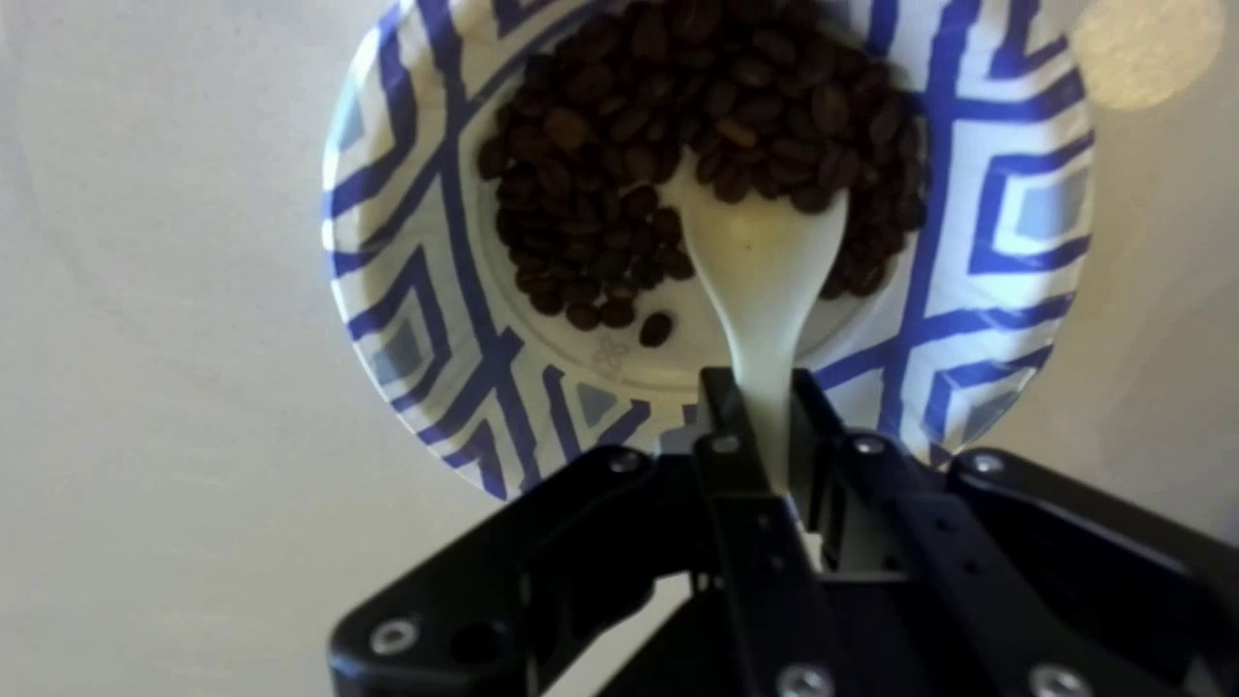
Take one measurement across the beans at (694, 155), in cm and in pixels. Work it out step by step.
Physical span ≈ 9.6 cm
Opposite edges: (498, 182), (919, 125)
Span in pixels = √((919 - 498)² + (182 - 125)²) = 425 px
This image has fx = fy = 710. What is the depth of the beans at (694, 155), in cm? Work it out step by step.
Distance from the camera = focal length · physical span / span in pixels = 710 · 9.6 / 425 = 16.0 cm
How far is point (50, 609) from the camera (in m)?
0.260
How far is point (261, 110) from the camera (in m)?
0.159
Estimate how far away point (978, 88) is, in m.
0.141
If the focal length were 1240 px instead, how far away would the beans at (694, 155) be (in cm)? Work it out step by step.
Distance from the camera = focal length · physical span / span in pixels = 1240 · 9.6 / 425 = 28.0 cm
